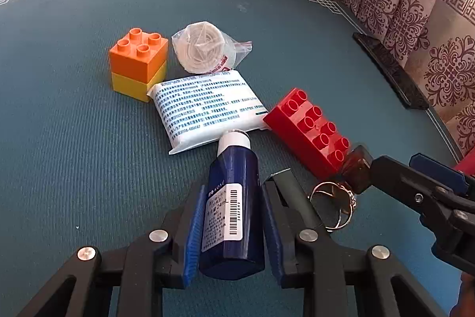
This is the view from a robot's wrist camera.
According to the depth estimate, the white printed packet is 15.7 centimeters from the camera.
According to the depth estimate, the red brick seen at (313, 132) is 16.2 centimeters from the camera.
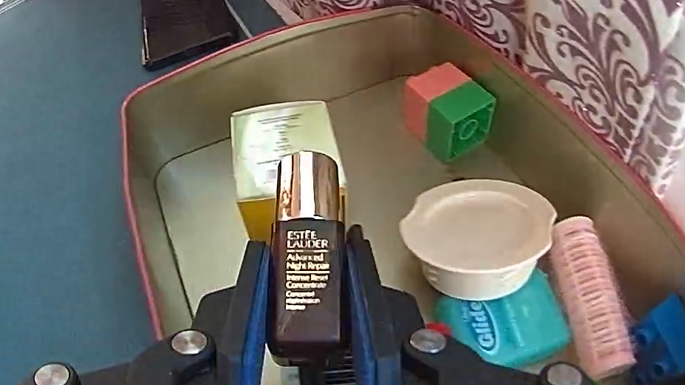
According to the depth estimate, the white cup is 18.0 centimeters from the camera.
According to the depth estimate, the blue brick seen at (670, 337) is 12.1 centimeters from the camera.
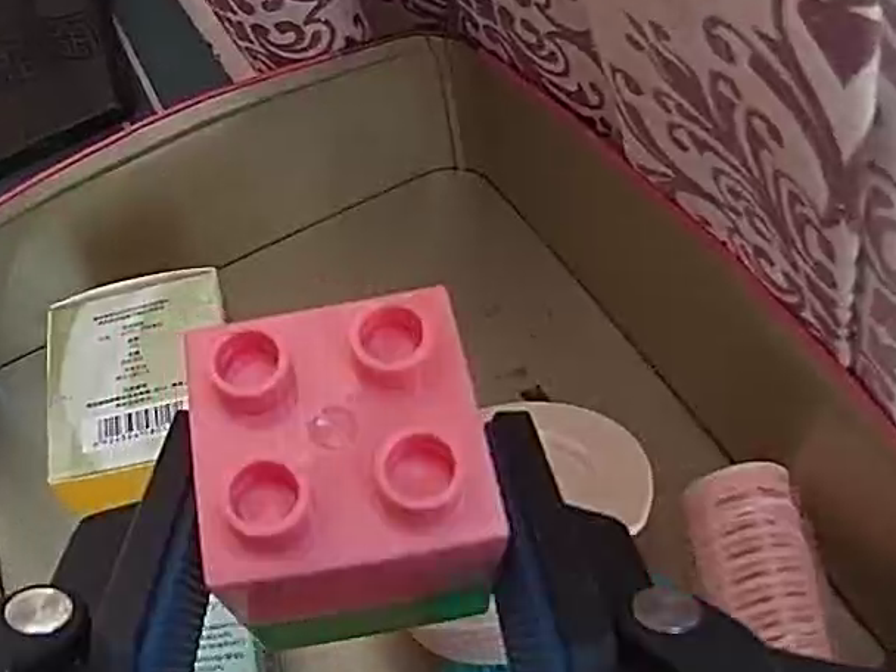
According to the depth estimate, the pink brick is 9.7 centimeters from the camera.
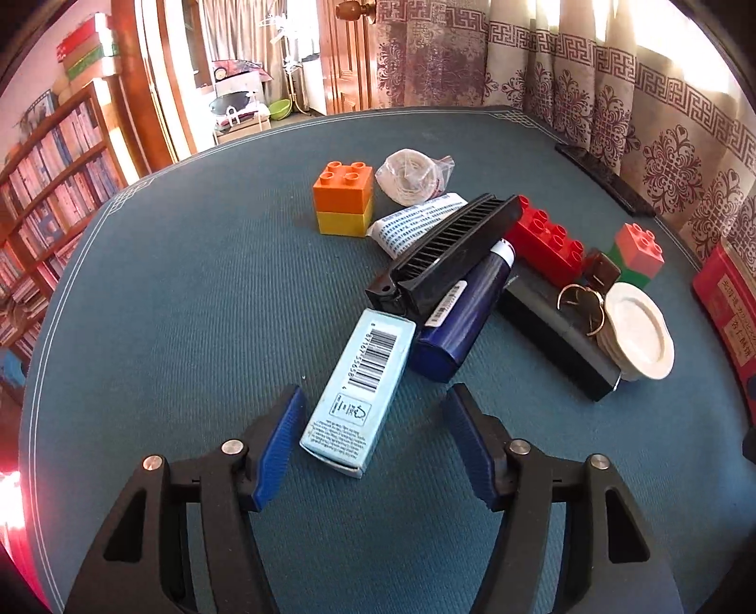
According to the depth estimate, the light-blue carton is 10.4 centimeters from the camera.
